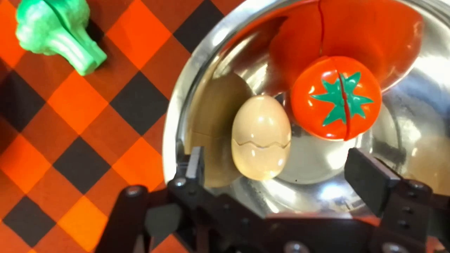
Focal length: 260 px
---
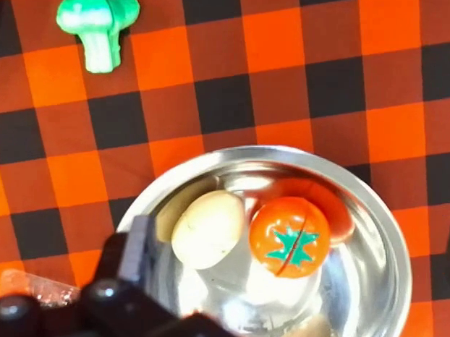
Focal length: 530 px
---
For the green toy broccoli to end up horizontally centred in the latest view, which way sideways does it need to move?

right

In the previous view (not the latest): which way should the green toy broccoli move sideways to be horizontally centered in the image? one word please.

right

